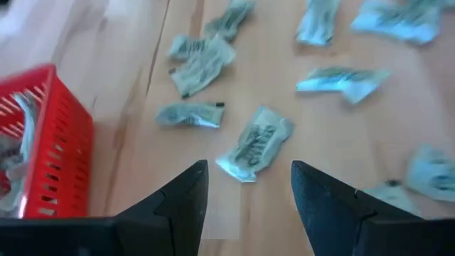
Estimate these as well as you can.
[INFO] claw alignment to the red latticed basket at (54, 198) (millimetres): 116 left, then 31 down
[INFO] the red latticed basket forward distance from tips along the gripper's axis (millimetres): 18
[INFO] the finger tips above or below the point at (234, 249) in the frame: above
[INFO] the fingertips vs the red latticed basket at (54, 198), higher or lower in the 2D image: higher
